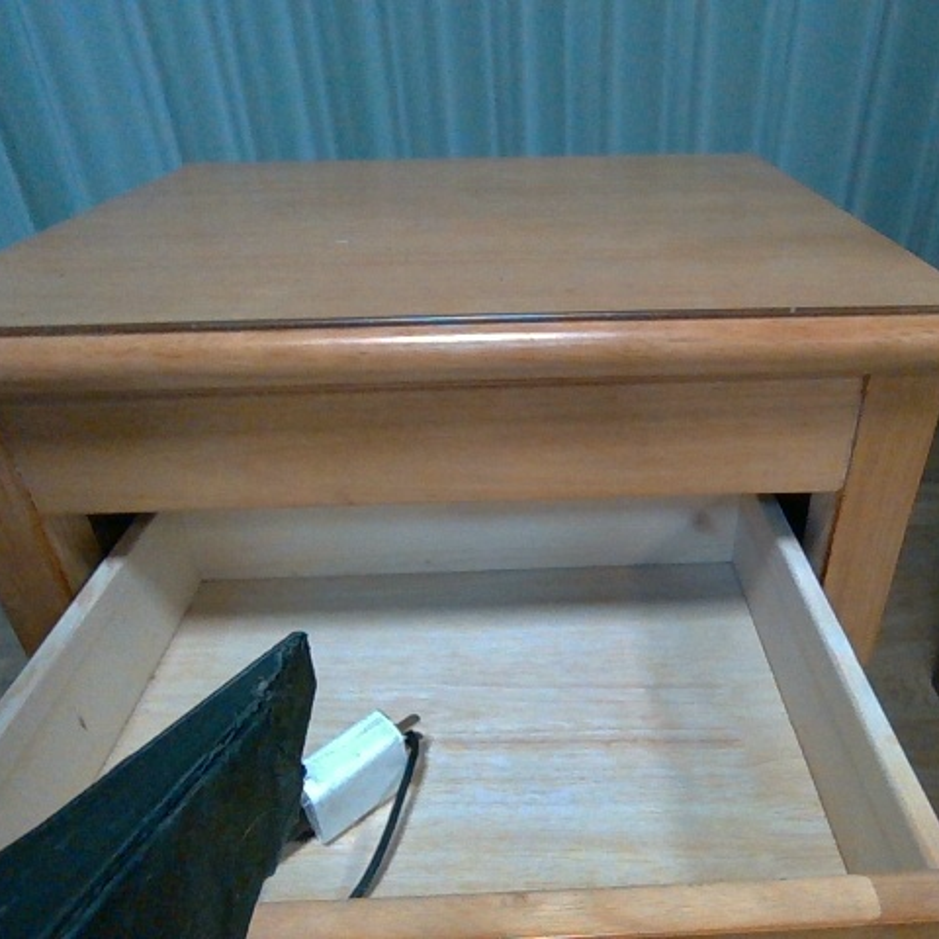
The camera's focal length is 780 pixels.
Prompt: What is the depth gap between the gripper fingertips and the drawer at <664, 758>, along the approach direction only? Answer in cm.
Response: Roughly 17.0 cm

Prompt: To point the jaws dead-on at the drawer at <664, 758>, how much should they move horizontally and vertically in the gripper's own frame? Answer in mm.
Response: Right 42 mm / down 220 mm

